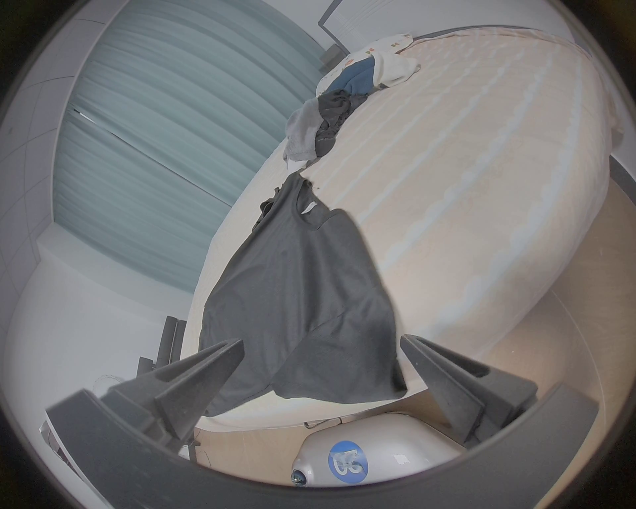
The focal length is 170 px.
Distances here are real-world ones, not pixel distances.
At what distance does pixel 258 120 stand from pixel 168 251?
179.5 cm

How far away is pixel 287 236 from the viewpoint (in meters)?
0.322

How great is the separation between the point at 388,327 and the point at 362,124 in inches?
16.66

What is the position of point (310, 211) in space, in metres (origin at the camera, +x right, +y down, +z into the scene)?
(-0.014, -0.079, 0.312)

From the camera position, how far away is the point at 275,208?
41.8 cm

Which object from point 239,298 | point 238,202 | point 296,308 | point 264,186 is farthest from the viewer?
point 238,202

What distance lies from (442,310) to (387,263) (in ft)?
0.226

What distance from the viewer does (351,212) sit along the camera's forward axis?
240mm

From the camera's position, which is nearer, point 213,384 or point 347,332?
point 213,384

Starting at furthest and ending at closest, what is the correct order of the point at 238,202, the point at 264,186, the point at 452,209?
the point at 238,202, the point at 264,186, the point at 452,209

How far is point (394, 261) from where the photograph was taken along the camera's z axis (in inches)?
6.38

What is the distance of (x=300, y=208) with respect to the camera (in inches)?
13.47

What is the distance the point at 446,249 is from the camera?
0.128 metres

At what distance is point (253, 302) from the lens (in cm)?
32.2

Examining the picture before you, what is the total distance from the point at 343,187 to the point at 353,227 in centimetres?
10.6

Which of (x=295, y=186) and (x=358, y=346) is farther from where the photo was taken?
(x=295, y=186)

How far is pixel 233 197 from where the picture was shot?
1576 millimetres

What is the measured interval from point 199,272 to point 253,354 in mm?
2330

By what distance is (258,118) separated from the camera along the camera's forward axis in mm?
1197

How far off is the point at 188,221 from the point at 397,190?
2.062 m

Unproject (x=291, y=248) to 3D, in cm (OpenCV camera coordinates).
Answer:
(-4.7, -1.0, 29.9)

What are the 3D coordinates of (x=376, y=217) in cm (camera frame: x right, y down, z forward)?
(7.1, -4.5, 20.3)
